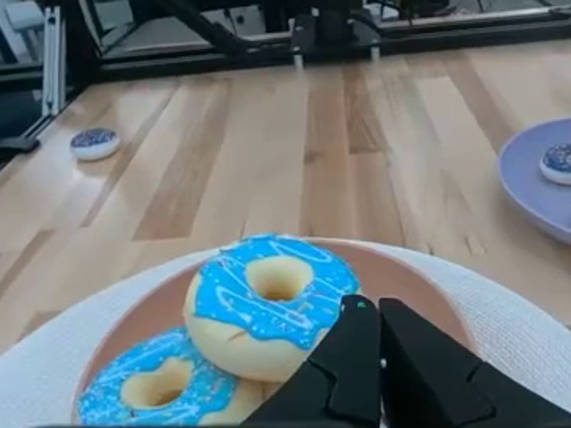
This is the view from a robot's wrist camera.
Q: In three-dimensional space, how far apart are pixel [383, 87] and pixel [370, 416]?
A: They're about 612 mm apart.
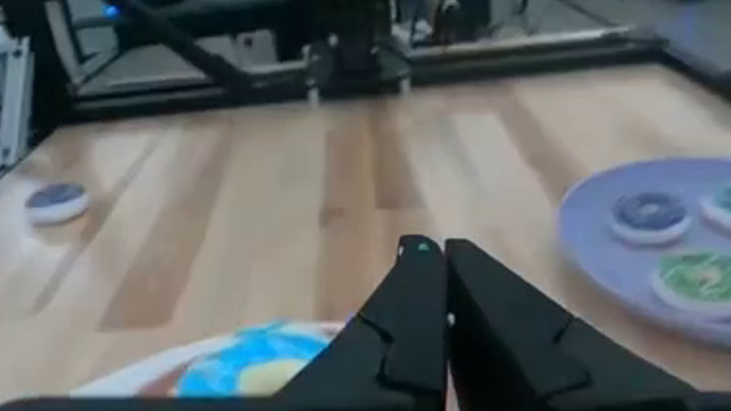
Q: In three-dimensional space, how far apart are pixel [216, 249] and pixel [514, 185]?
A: They're about 241 mm apart.
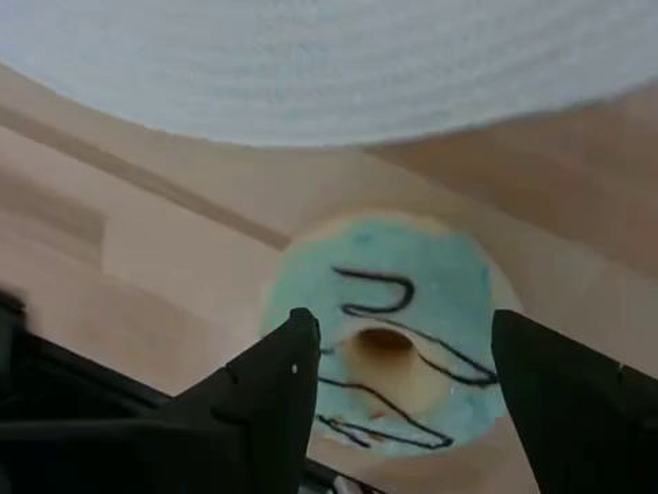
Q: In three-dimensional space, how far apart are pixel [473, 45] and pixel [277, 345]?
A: They're about 91 mm apart.
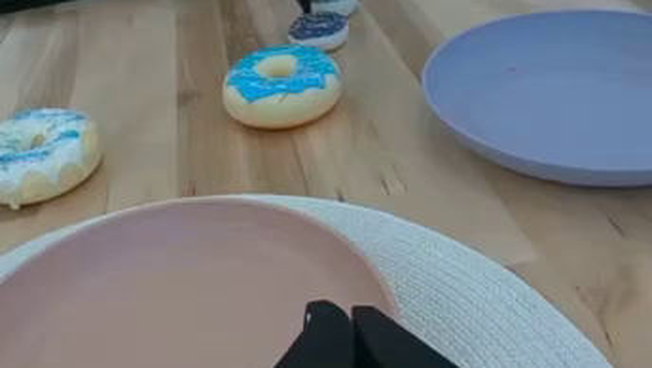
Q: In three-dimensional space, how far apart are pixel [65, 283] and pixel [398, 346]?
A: They're about 251 mm apart.
